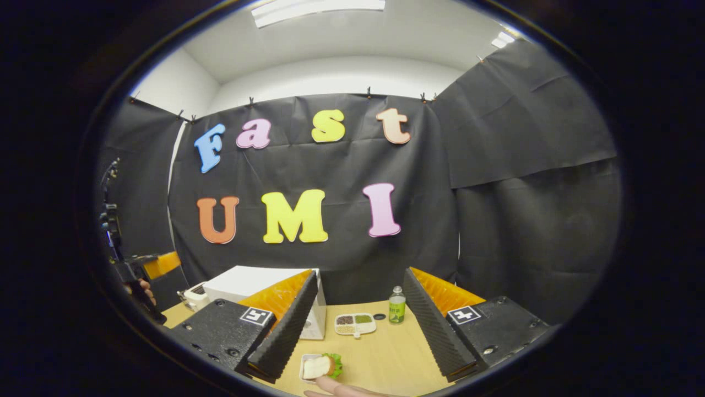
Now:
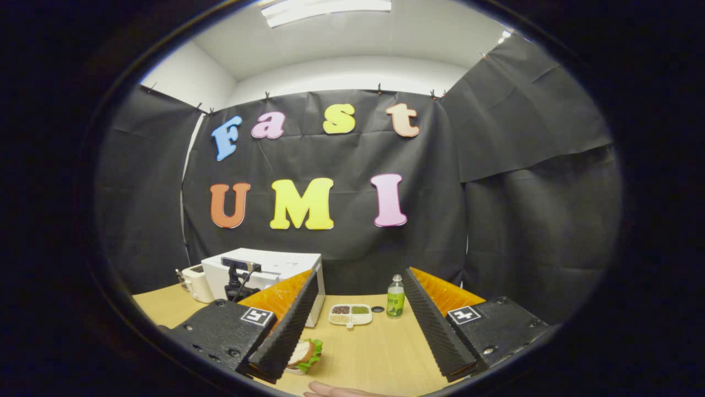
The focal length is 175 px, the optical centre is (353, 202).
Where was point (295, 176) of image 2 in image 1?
[285, 188]
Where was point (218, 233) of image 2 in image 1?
[210, 249]
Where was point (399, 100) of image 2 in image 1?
[389, 104]
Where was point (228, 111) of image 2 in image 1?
[210, 118]
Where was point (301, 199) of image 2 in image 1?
[292, 212]
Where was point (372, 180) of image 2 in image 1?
[364, 190]
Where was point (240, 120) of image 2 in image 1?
[223, 128]
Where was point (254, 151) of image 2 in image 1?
[240, 162]
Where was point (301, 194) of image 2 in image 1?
[292, 207]
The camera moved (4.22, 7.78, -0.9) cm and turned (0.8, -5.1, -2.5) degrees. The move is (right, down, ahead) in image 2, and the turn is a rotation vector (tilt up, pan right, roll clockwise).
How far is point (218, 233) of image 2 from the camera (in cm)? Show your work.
Match in image 1: (210, 249)
Lens distortion: too large to triangulate
Estimated depth: about 84.4 cm
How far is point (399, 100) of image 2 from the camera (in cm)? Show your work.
Match in image 1: (389, 104)
Lens distortion: too large to triangulate
Estimated depth: about 97.5 cm
